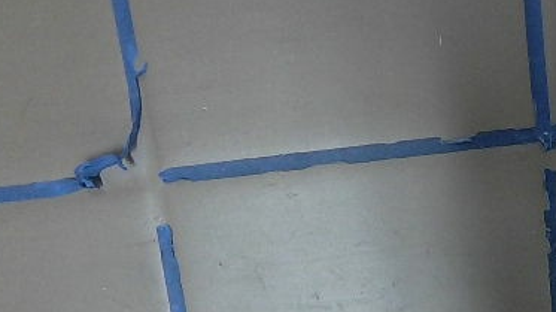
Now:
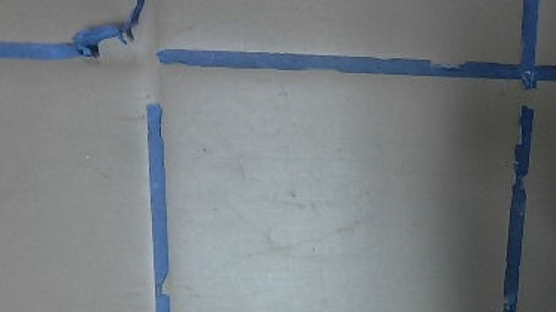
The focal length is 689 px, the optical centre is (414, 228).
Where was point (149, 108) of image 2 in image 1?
[159, 230]
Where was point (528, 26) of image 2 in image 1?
[538, 86]
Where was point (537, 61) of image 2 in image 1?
[553, 121]
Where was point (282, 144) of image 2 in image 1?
[298, 246]
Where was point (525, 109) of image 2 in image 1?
[548, 172]
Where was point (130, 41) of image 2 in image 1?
[130, 166]
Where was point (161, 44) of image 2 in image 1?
[163, 163]
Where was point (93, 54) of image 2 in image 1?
[95, 185]
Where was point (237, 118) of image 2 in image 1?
[249, 227]
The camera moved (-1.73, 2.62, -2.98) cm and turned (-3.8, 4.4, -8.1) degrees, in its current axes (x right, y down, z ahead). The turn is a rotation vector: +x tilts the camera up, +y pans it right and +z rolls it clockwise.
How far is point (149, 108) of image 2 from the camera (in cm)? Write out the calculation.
Match in image 1: (159, 230)
Lens distortion: small
With the camera's turn undone = (159, 230) rotated by (3.8, -4.4, 8.1) degrees = (102, 143)
Shift in x = 102 − 149 = -47 px
Pixels from centre = 102 − 414 = -312 px
Depth = (focal length × move right − pixels from centre × move ahead) / shift = (689 × (-1.73) − (-312) × (-2.98)) / (-47) = (-1191.97 − 929.76) / (-47) = -2121.73 / (-47) = 45.1 cm
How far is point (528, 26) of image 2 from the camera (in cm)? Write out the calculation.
Match in image 1: (538, 86)
Lens distortion: small
With the camera's turn undone = (538, 86) rotated by (3.8, -4.4, 8.1) degrees = (508, 55)
Shift in y = 55 − 26 = 29 px
Pixels from centre = 55 − 228 = -173 px
Depth = (focal length × move down − pixels from centre × move ahead) / shift = (689 × 2.62 − (-173) × (-2.98)) / 29 = (1805.18 − 515.54) / 29 = 1289.64 / 29 = 44.5 cm
